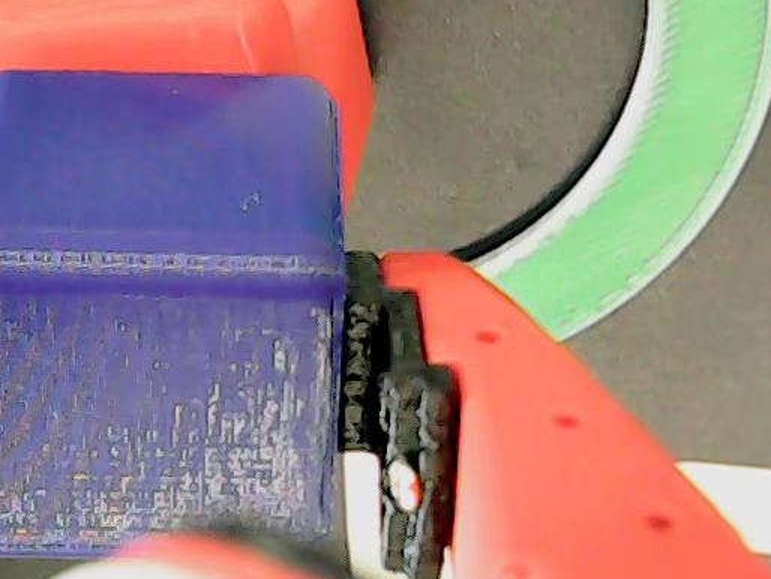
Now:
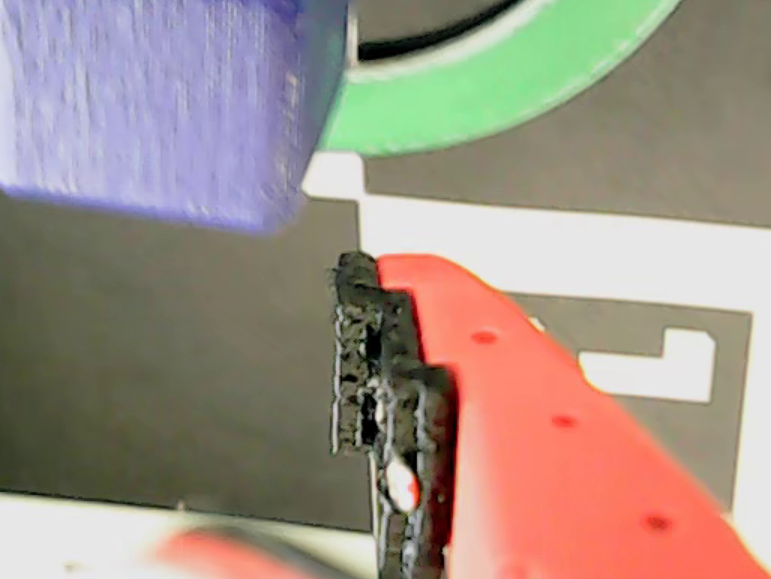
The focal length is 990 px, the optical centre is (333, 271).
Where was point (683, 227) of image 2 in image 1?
[710, 468]
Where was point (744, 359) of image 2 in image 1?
out of view
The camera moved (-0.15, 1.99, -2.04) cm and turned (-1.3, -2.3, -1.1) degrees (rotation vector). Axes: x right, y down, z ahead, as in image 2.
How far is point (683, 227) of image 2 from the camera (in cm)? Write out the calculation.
Match in image 1: (710, 468)
Lens distortion: too large to triangulate
Depth by eye ≈ 10.0 cm
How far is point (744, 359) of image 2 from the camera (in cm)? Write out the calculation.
Match in image 1: out of view, so can't triangulate
Depth by eye ≈ 10.5 cm
